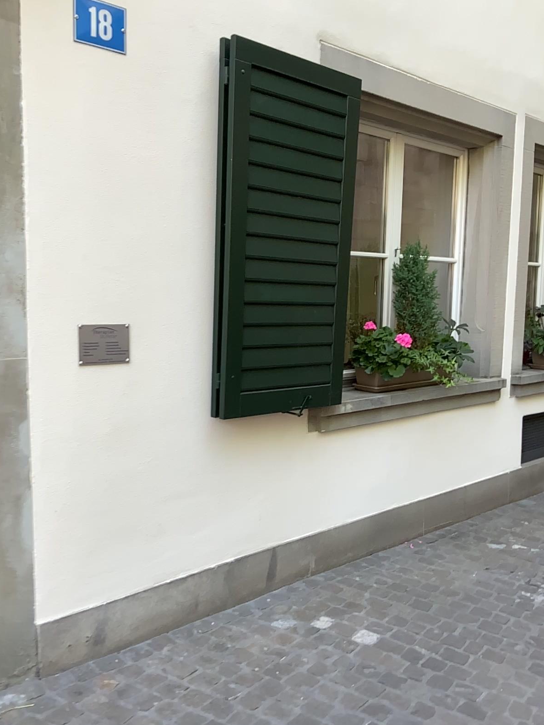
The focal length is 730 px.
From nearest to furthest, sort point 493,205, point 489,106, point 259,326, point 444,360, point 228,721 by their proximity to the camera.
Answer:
point 228,721 → point 259,326 → point 444,360 → point 489,106 → point 493,205

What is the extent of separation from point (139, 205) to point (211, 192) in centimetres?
34

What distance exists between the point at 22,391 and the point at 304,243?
1.39 meters

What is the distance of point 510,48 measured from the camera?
4.55m

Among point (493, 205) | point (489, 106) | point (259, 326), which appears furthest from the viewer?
point (493, 205)

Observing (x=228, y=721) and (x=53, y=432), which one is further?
(x=53, y=432)

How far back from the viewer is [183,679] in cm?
263

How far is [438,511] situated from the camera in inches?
172

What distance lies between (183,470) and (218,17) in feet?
6.00

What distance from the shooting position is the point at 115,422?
9.13 feet

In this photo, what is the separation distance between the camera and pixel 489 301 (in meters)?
4.90

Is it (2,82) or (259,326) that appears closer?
(2,82)

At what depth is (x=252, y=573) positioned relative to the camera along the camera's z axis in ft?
11.1

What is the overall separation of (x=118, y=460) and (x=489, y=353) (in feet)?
9.83

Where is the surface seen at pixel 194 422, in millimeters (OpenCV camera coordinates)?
(-325, 250, 3072)

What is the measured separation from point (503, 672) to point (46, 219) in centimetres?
237

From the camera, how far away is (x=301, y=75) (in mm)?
3119

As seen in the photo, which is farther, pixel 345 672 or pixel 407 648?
pixel 407 648

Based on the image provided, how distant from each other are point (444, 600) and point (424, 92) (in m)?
2.66

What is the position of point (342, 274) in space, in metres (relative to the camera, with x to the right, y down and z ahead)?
(0.33, -0.41, 3.46)

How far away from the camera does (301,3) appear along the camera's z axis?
10.8 ft

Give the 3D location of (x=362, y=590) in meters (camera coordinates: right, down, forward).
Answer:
(0.43, 1.09, 3.45)

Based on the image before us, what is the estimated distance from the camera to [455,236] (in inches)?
189
